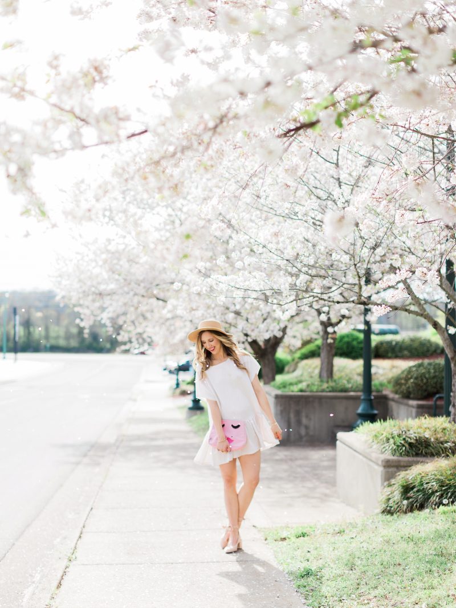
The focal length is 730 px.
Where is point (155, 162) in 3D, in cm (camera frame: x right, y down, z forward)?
(-44, -85, 439)

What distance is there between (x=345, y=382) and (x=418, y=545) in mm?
9407

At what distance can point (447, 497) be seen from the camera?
6535 millimetres

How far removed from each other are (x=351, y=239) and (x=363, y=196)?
5.29 feet

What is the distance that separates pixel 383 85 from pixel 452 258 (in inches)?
138

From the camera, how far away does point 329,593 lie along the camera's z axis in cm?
480

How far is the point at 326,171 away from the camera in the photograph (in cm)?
842

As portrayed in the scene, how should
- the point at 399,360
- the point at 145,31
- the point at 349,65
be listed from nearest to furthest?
the point at 349,65
the point at 145,31
the point at 399,360

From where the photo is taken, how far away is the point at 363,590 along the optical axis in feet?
15.6

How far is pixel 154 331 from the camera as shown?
20.0 metres

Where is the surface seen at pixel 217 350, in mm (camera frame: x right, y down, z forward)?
(-88, 386, 6078)

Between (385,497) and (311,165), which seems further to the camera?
(311,165)

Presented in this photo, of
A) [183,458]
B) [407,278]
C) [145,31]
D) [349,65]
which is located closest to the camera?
[349,65]

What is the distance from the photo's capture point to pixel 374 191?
5.65m

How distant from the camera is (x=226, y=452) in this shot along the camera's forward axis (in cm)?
591

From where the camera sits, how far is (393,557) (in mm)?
5320

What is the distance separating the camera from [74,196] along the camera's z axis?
5.44m

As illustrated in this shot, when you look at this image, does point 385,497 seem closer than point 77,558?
No

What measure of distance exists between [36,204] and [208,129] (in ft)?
3.44

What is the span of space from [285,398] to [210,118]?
10513mm

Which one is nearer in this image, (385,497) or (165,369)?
(385,497)

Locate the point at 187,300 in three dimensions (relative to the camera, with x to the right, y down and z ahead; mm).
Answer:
(-776, -77, 14031)

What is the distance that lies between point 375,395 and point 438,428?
20.5ft
